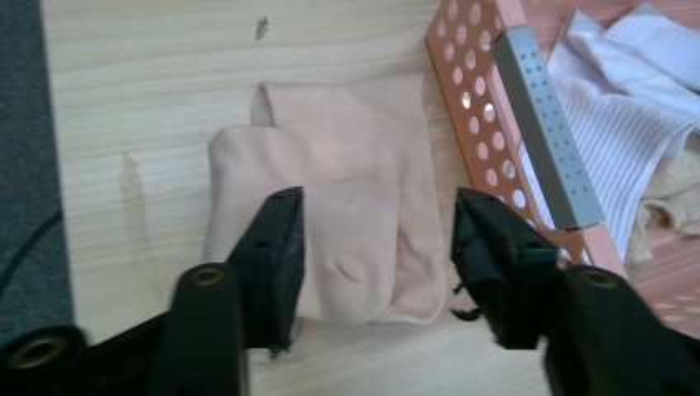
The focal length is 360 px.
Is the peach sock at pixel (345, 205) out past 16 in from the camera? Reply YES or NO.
NO
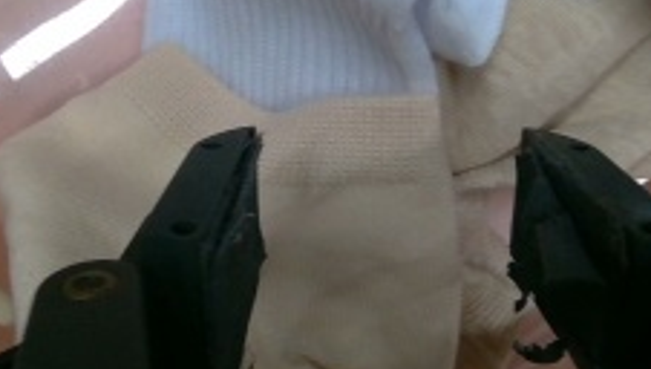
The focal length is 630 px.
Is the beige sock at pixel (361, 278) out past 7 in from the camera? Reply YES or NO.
NO
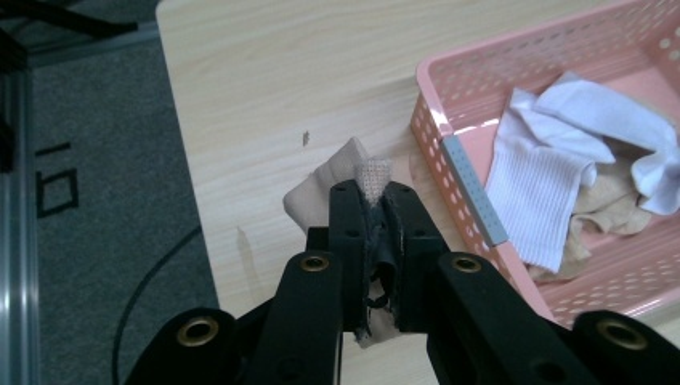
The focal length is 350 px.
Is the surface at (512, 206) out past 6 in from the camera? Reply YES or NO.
YES
